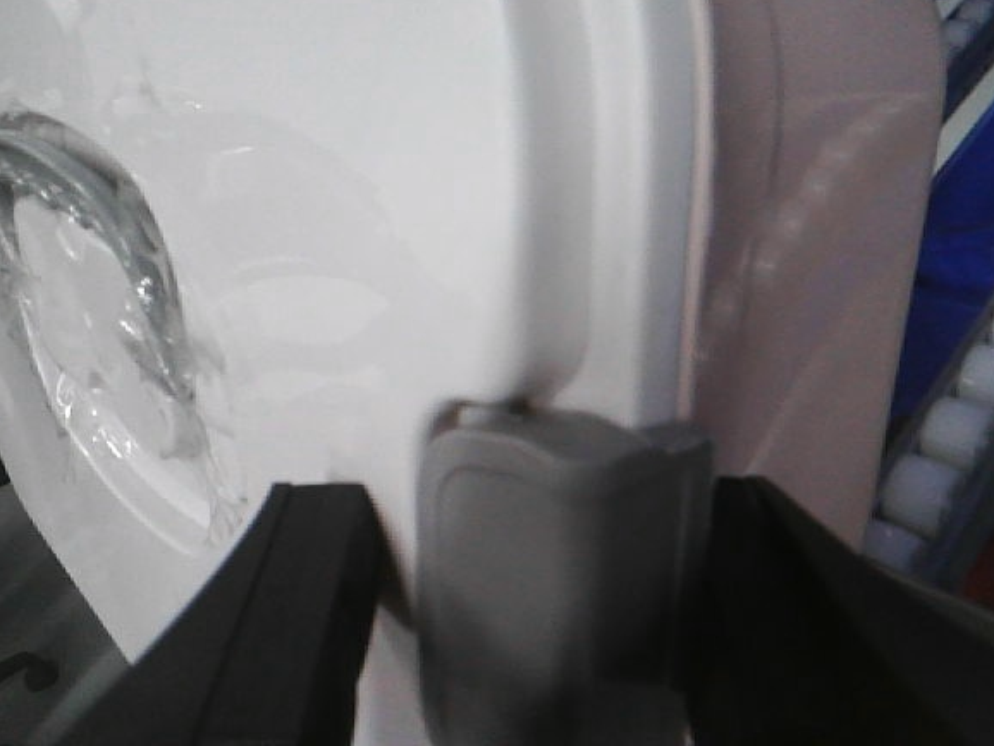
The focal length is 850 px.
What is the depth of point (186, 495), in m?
0.194
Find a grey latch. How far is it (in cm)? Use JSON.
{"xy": [564, 521], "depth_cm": 8.3}
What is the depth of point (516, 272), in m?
0.090
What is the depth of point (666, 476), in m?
0.088
